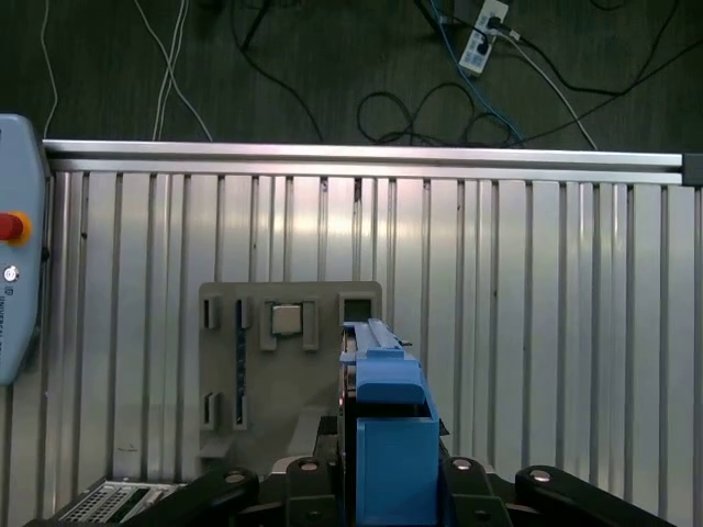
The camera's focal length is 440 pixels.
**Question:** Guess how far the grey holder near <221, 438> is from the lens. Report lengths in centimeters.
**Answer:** 49.0cm

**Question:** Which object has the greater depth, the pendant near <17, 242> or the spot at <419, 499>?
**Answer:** the pendant near <17, 242>

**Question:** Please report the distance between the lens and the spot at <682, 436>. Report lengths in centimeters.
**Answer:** 49.9cm

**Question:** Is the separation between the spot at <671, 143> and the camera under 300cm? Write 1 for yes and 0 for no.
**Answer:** 1

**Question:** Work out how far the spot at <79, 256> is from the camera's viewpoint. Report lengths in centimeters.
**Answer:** 50.6cm

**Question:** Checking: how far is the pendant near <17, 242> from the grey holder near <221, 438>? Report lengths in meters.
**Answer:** 0.308m

